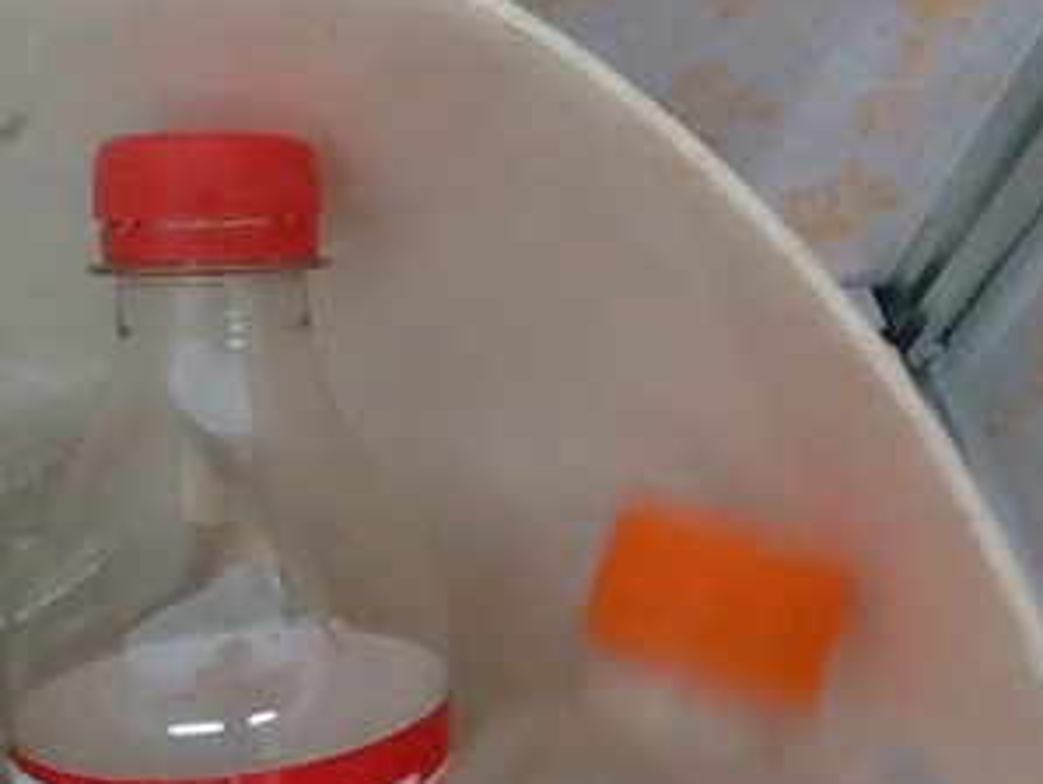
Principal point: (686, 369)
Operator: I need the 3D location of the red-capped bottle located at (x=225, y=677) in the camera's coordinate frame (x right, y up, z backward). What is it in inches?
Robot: (-2.4, -1.6, -7.1)
